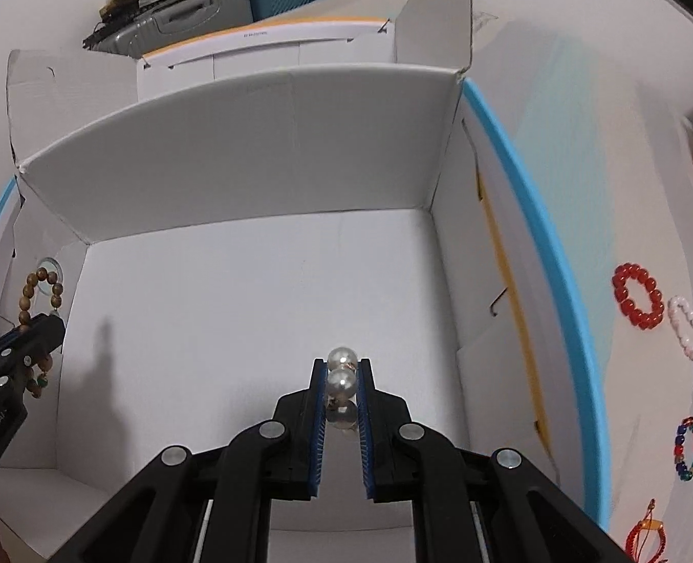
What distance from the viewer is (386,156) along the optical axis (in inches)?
7.62

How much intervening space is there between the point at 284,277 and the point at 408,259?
0.288ft

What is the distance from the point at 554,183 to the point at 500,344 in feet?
0.824

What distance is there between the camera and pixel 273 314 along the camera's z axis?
0.204 m

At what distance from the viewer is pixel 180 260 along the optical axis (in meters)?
0.226

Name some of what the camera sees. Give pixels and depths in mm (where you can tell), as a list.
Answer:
- bed [566, 128]: 352 mm
- pearl bracelet [340, 384]
- red bead bracelet [639, 297]

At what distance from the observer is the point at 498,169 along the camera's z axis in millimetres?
116

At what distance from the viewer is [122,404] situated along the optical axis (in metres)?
0.173

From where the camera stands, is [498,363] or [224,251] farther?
[224,251]

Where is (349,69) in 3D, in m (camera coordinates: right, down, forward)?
(0.002, -0.111, 0.138)

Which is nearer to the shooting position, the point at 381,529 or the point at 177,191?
the point at 381,529

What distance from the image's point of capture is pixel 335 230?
0.233m

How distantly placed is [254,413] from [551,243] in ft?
0.583

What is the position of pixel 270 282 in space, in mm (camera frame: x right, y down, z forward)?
(-53, 1, 215)

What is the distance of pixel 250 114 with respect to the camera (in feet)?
0.519

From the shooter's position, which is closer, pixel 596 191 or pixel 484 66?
pixel 596 191

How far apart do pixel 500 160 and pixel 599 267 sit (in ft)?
0.653

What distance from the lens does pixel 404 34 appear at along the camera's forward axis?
0.259 m
